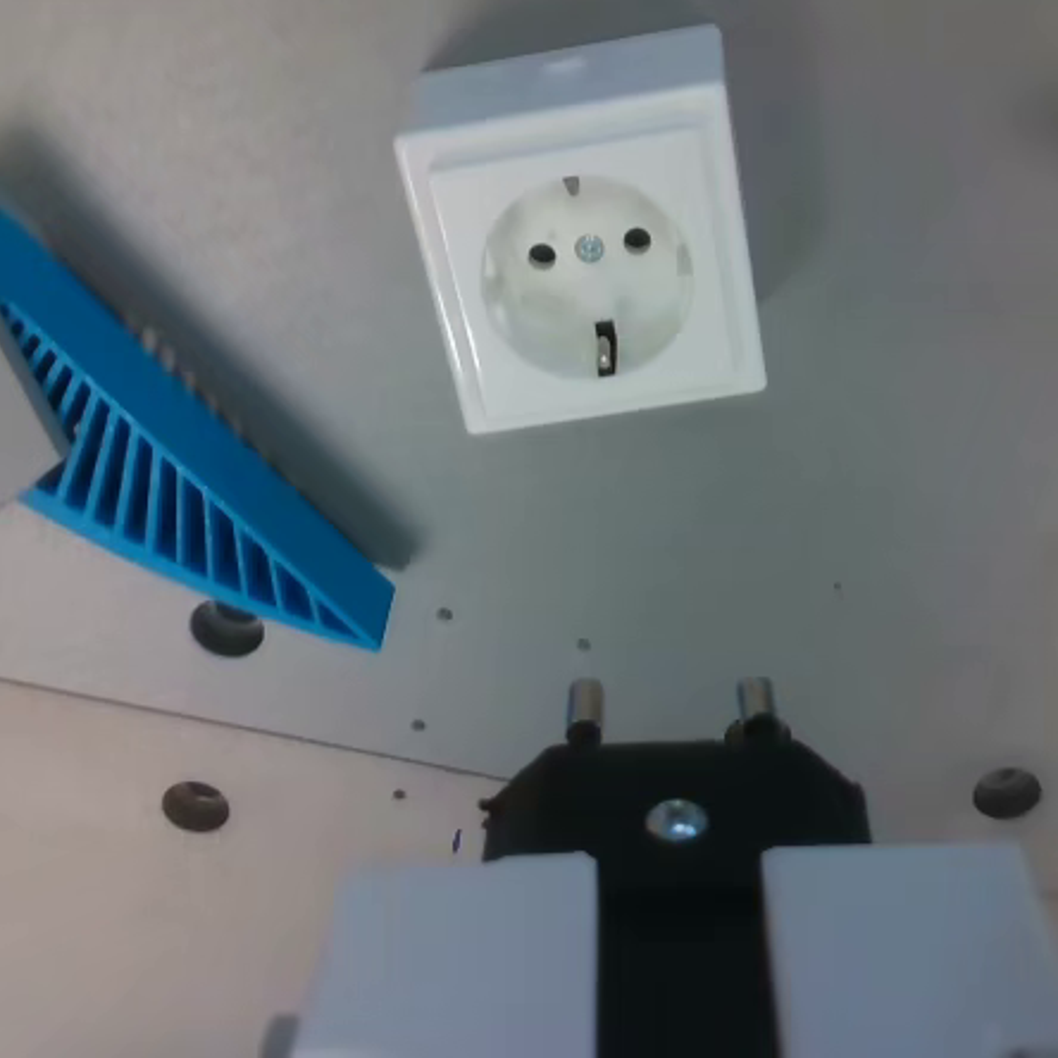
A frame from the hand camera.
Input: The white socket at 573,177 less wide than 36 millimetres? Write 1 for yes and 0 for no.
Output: 0
